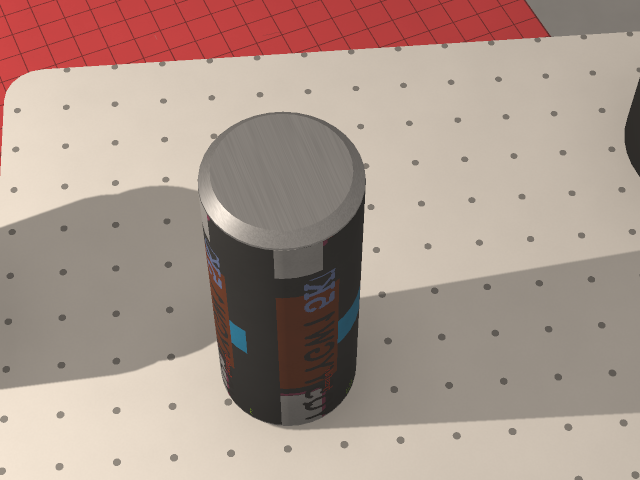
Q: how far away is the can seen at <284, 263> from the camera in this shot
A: 42.6 centimetres.
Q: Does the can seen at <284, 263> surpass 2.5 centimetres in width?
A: Yes.
